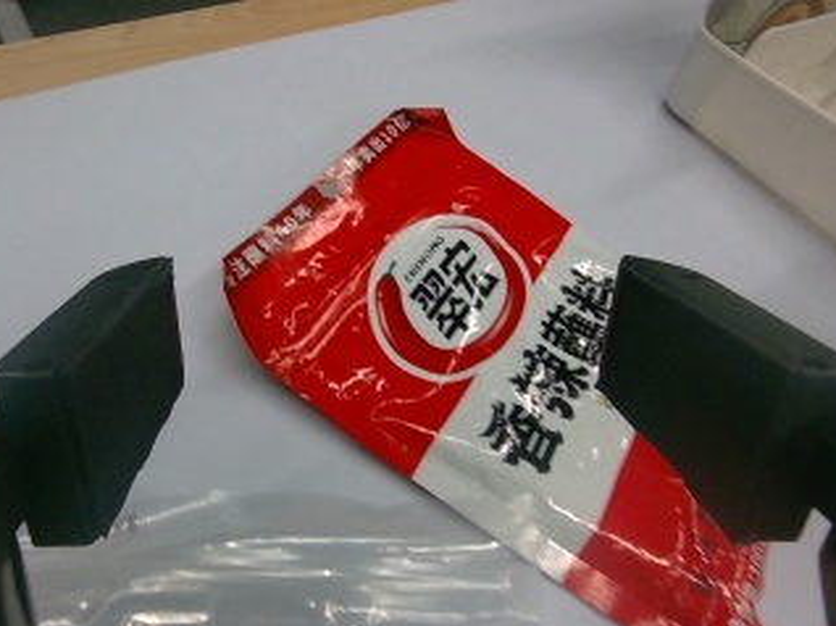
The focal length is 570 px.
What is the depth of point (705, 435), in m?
0.081
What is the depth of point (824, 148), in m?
0.284
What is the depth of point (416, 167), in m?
0.262
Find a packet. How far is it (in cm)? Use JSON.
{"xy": [419, 288], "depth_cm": 23.6}
